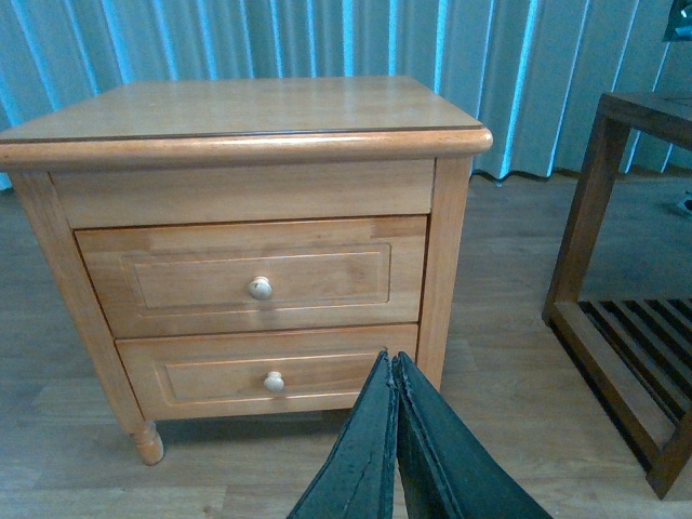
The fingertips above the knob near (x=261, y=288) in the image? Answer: no
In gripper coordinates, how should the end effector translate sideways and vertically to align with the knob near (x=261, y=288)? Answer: left by 10.3 cm / down by 18.7 cm
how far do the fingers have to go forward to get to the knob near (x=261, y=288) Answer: 31.6 cm
